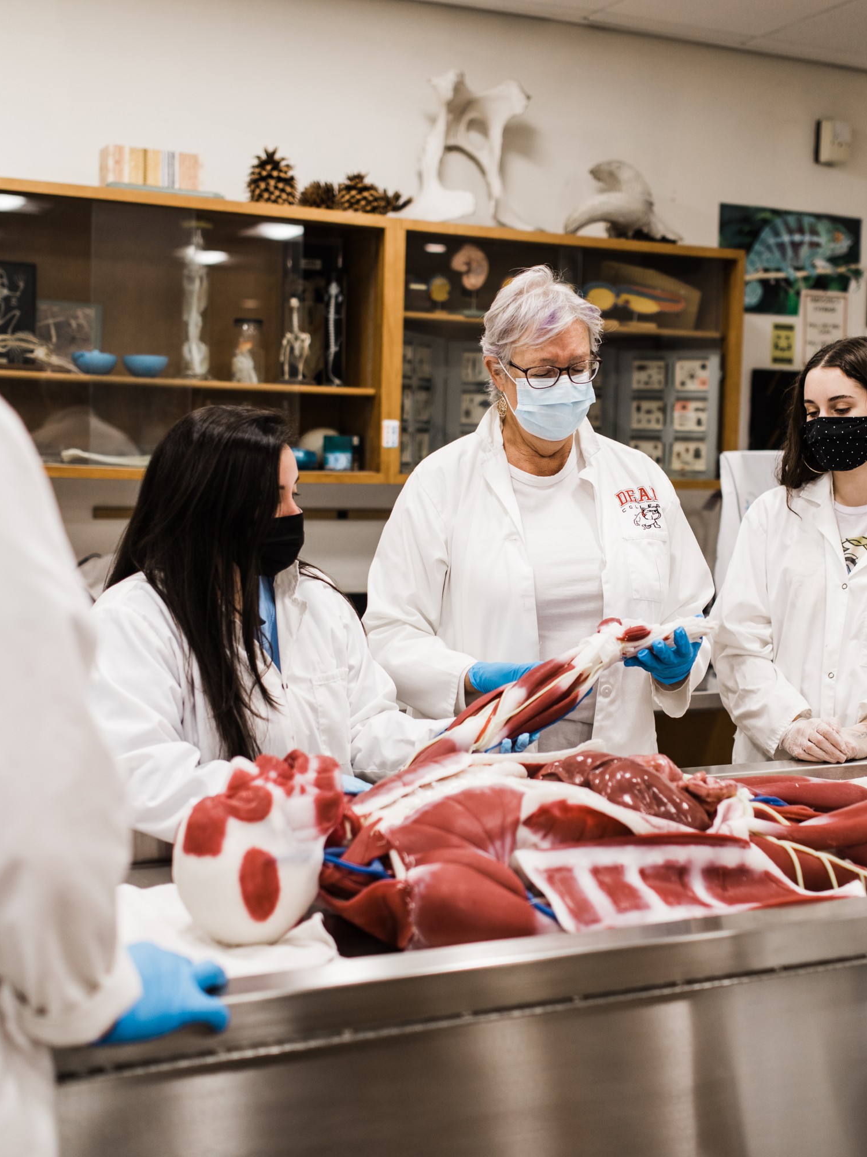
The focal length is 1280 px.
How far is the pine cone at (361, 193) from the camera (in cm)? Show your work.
Opposite edges: (334, 204), (389, 204)
Actual size: about 18.2 cm
Size in the image = 389 - 334 = 55 px
Distance from the camera = focal length * actual size / size in the image = 1280 * 18.2 / 55 = 423.6 cm
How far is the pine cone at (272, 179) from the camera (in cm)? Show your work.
Opposite edges: (271, 147), (271, 204)
Actual size: about 18.6 cm
Size in the image = 204 - 147 = 57 px
Distance from the camera = focal length * actual size / size in the image = 1280 * 18.6 / 57 = 417.7 cm
